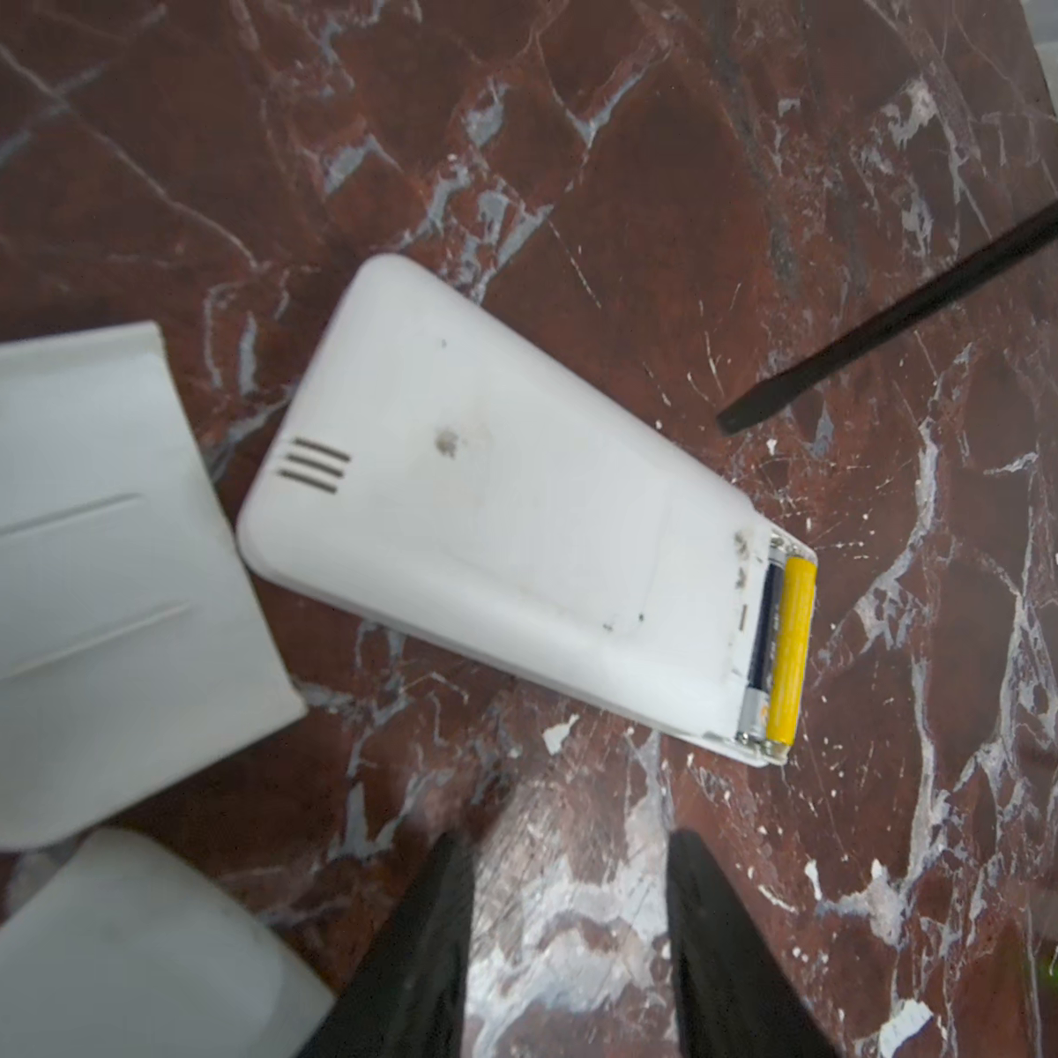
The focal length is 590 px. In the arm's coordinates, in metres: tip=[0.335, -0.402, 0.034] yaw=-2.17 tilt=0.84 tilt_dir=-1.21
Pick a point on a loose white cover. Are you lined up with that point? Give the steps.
Loose white cover: at (31, 568)
Spot straight below the gripper: (502, 835)
Gap right in the image ≈ -0.072 m
Gap up in the image ≈ 0.042 m
Image right, in the arm's axes = (cos(yaw), sin(yaw)) = (cos(-2.17), sin(-2.17)) = (-0.564, -0.826)
Image up, in the arm's axes = (-sin(yaw), cos(yaw)) = (0.826, -0.564)
Move = gap right × image right + gap up × image up = -0.072 × (-0.564, -0.826) + 0.042 × (0.826, -0.564) = (0.075, 0.036) m
Target = tip + move = (0.335, -0.402) + (0.075, 0.036) = (0.410, -0.366) m
Distance to move = √(0.075² + 0.036²) = 0.083 m
Lined up (within 0.02 m)? 0.083 ≥ 0.02, so no
